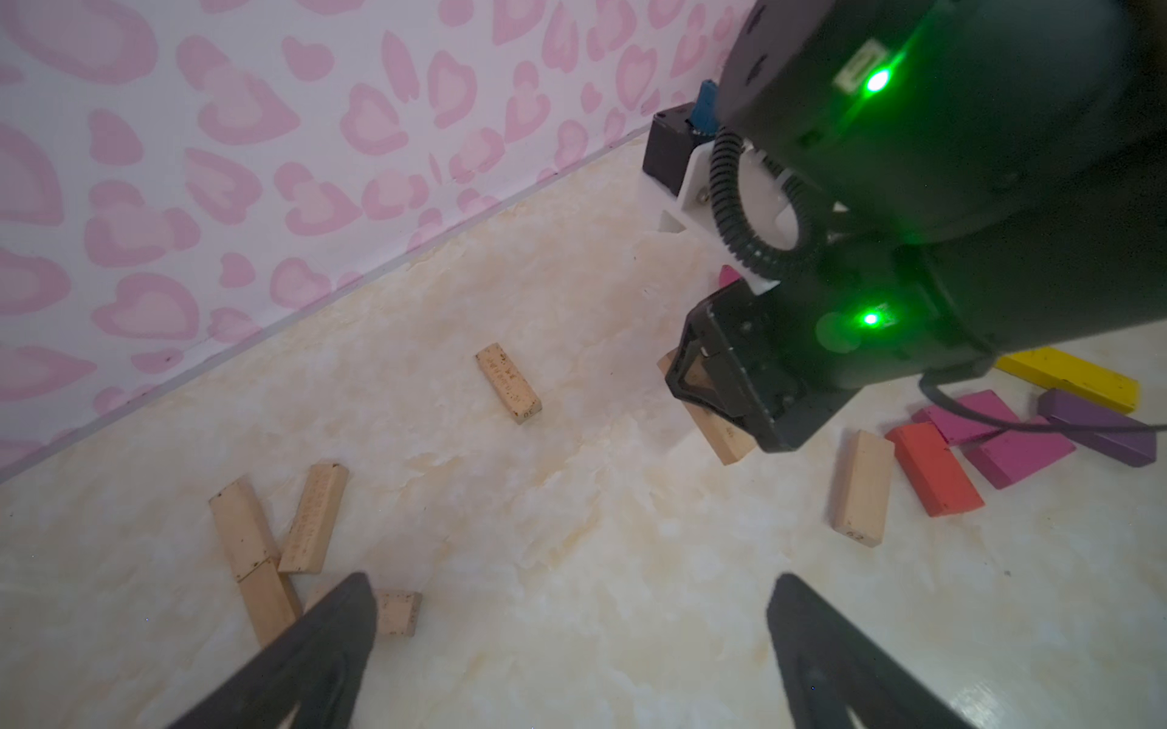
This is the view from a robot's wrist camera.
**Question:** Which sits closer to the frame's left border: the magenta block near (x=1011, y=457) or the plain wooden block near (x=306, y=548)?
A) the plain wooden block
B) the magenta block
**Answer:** A

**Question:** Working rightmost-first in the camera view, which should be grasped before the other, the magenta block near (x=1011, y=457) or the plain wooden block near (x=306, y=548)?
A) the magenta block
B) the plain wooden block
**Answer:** A

